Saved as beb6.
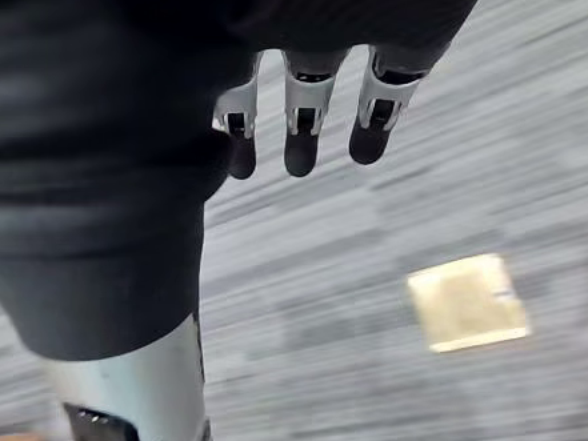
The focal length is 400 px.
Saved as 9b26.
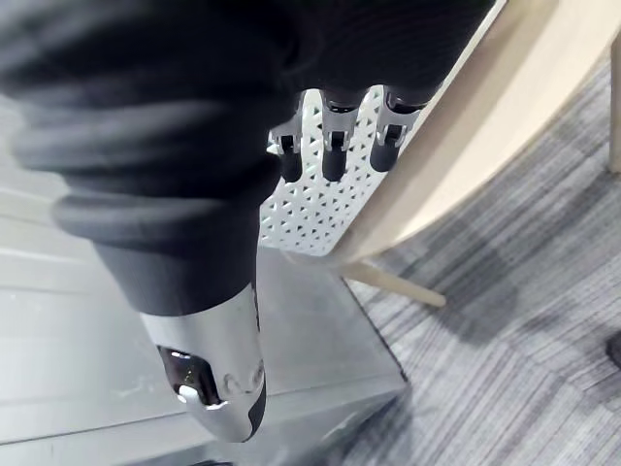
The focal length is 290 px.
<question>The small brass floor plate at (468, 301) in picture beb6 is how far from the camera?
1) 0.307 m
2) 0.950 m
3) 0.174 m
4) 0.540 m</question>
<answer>4</answer>
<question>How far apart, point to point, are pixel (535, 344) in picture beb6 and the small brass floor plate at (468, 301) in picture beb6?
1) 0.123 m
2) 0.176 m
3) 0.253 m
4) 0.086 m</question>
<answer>4</answer>
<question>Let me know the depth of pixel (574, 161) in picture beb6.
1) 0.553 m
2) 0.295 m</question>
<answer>1</answer>
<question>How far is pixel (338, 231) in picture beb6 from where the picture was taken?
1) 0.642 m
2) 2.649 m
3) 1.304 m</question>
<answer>1</answer>
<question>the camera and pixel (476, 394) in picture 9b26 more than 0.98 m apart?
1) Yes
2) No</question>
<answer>2</answer>
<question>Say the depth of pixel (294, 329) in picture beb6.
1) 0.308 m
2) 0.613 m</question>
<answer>2</answer>
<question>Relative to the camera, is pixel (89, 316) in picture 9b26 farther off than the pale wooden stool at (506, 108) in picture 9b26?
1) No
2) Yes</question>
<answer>2</answer>
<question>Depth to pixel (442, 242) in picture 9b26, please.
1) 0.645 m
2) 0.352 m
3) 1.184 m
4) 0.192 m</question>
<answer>1</answer>
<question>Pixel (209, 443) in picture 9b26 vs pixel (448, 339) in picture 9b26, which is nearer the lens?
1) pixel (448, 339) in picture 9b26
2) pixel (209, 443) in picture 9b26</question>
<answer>2</answer>
